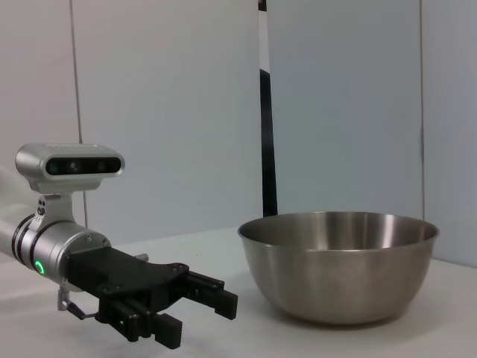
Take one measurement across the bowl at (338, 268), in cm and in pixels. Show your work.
True size ≈ 18.2 cm
Opposite edges: (250, 268), (427, 268)
Apparent size = 427 - 250 = 177 px
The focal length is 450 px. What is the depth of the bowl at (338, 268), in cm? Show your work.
Distance = focal length × true size / apparent size = 450 × 18.2 / 177 = 46.3 cm
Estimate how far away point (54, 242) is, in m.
0.380
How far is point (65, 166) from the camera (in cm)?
38.3
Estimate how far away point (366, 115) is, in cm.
78.7
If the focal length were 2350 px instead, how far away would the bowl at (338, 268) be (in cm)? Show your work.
Distance = focal length × true size / apparent size = 2350 × 18.2 / 177 = 241.6 cm
